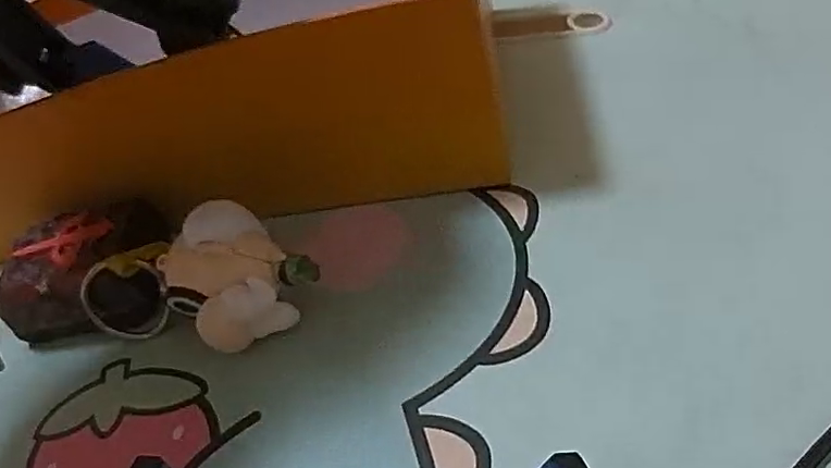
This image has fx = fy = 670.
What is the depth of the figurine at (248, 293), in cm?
18.5
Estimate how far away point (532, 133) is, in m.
0.213
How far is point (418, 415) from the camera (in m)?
0.158
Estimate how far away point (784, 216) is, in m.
0.161
